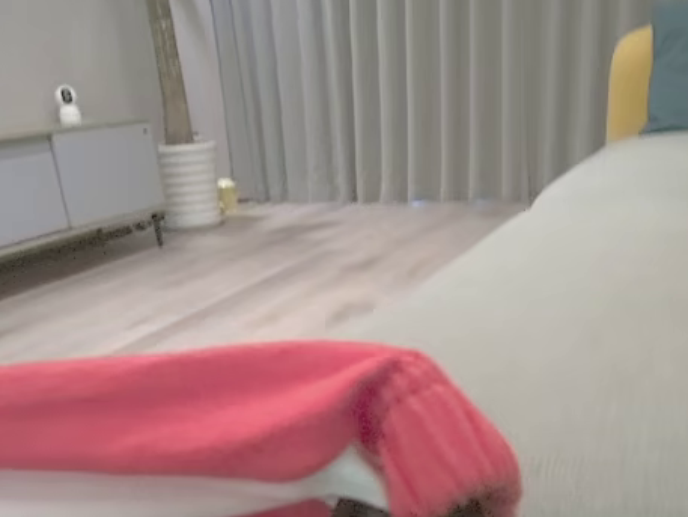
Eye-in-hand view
Give me the depth of point <270, 68>. Reply in plain English.
Answer: I'd estimate 4.03 meters.
What's the range from the camera to point <631, 97>? Reply in plain English.
Answer: About 2.49 meters from the camera.
Can you tell how far point <92, 154> is from the camera? Reply in plain English.
Answer: That's 2.90 meters.
How far back from the lens is point <621, 294>? Reply in plain English.
Answer: Estimated at 0.70 meters.
What's the depth of point <542, 425> in this frame? Reply in plain English.
Answer: Maybe 0.47 meters.
Compare the depth of point <0, 33> and point <432, 86>. Which is farther? Reply in plain English.
Answer: Point <432, 86>, by depth.
